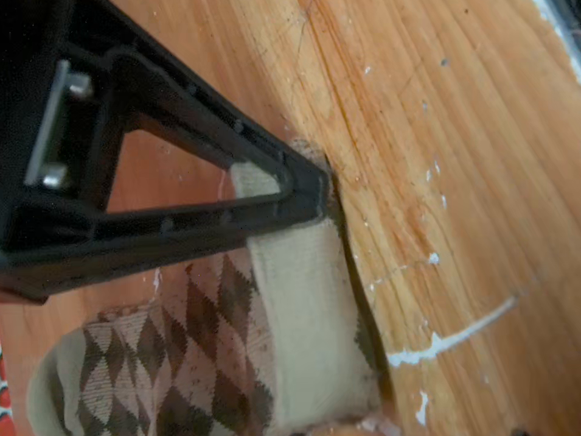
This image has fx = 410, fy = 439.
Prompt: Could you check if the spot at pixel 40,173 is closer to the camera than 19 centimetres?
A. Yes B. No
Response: A

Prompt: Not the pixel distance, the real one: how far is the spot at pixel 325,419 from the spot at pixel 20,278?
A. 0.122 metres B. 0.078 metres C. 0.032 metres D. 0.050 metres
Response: B

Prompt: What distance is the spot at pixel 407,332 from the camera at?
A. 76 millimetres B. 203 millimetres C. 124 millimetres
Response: C

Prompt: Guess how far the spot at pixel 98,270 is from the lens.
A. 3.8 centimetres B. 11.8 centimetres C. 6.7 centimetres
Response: B

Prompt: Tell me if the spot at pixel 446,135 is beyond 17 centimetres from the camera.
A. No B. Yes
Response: A

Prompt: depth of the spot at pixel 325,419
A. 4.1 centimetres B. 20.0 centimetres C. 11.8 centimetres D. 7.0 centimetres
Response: C

